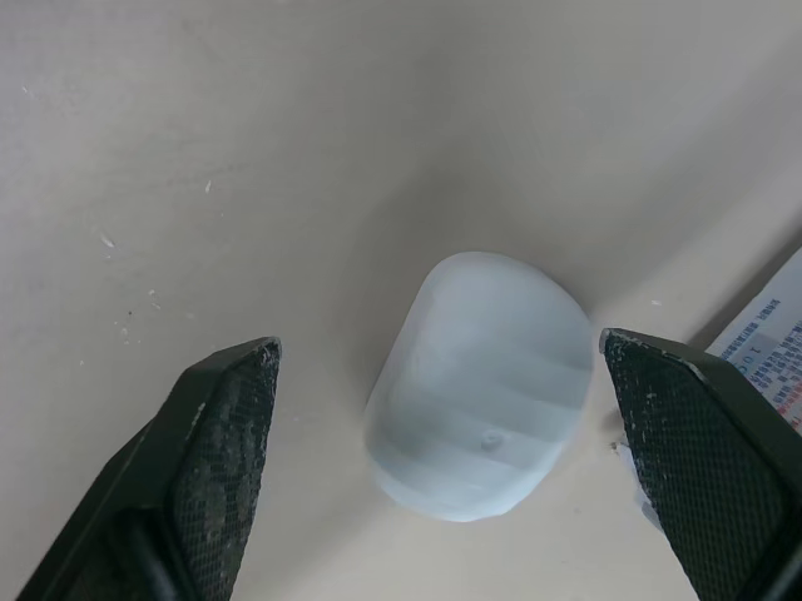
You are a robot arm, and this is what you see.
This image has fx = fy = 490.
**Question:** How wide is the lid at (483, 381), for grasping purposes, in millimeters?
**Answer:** 40 millimeters

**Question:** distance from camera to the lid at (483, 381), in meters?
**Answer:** 0.092 meters

